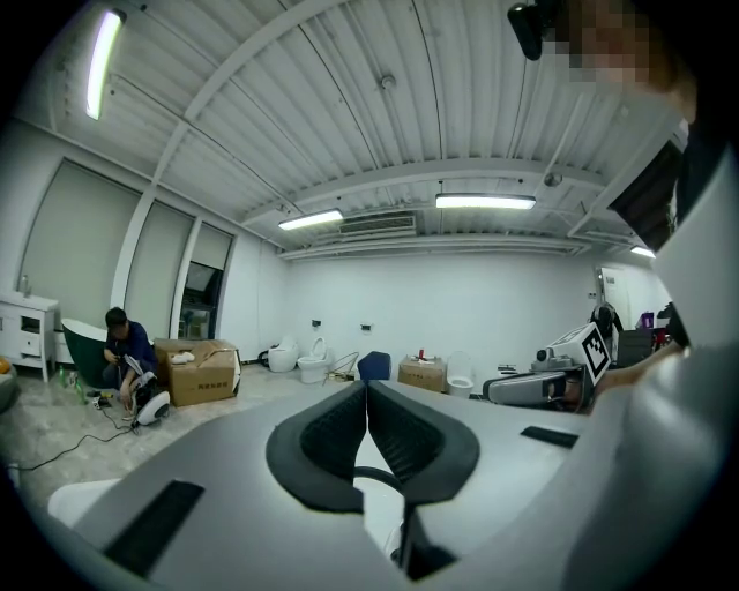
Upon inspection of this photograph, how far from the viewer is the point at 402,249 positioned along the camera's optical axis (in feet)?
10.332

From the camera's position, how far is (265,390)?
2.111m

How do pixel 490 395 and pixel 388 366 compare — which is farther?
pixel 388 366

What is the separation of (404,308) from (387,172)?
6.974 feet

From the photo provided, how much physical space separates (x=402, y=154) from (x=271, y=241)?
3000 mm

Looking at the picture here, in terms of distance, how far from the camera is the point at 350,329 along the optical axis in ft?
10.773

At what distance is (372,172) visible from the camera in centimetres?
174.3

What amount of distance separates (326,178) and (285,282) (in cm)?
275.2

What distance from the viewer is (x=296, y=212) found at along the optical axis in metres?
2.614

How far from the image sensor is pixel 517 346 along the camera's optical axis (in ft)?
7.301

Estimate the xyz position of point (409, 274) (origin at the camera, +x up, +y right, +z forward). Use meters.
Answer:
(0.431, 0.836, 3.094)

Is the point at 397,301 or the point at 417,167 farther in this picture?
the point at 397,301

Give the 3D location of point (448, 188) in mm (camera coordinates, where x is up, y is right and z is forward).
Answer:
(1390, 1083, 1874)

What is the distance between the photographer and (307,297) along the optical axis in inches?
147.63

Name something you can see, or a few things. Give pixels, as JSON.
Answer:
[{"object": "crouching person", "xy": [121, 345]}, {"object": "cardboard box", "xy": [199, 373]}]

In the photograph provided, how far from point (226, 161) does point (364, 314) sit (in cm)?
316.8

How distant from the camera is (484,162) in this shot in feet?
4.216

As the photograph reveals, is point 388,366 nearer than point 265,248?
Yes
